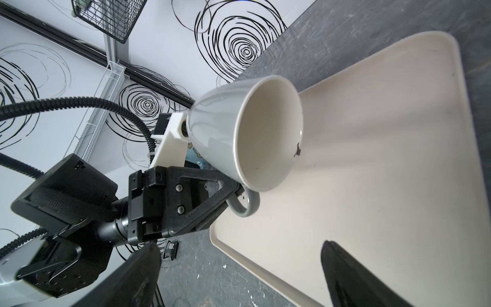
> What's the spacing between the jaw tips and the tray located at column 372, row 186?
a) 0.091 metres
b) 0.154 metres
b)
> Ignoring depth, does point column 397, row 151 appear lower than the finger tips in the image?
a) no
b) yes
a)
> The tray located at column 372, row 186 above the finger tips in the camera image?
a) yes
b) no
a)
